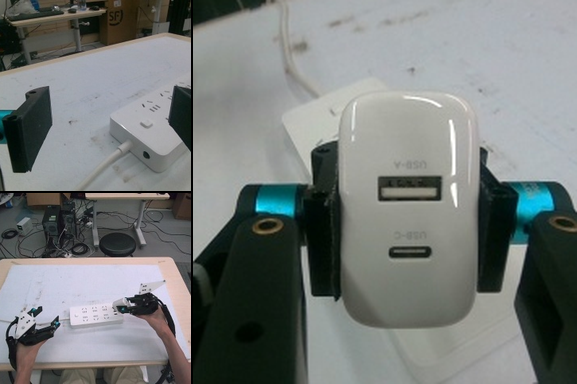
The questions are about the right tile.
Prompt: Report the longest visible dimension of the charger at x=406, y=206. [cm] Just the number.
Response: 5.9

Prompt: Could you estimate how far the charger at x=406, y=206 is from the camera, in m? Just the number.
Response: 0.089

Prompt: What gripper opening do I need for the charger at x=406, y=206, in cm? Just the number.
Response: 3.4

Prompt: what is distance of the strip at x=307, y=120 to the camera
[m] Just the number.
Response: 0.268

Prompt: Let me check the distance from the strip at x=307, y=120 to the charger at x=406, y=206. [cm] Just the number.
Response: 19.6

